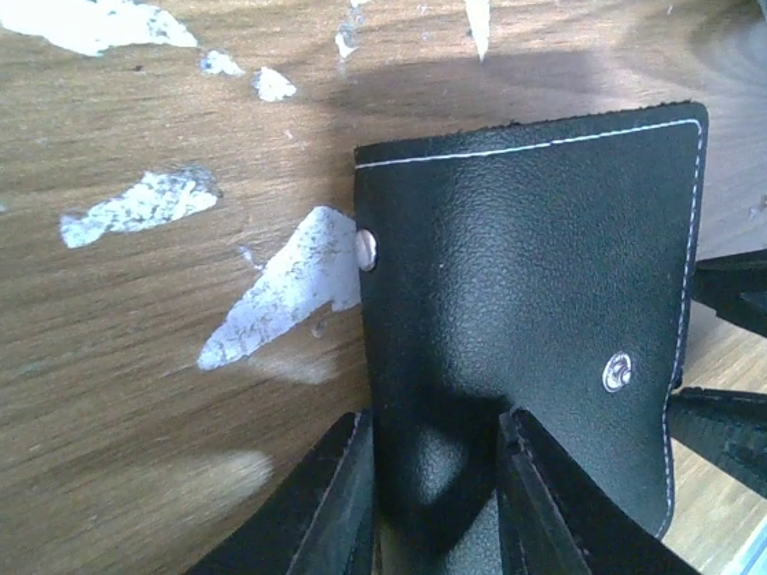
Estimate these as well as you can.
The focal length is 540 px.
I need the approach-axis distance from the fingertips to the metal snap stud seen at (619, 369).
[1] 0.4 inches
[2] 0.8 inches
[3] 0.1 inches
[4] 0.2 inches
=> [2] 0.8 inches
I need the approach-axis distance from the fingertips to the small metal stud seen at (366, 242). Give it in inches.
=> 0.2 inches
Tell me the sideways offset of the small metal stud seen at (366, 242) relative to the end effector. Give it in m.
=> left by 0.011 metres
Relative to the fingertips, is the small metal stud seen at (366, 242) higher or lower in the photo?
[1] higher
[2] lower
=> [1] higher
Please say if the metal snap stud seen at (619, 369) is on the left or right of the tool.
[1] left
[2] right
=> [2] right
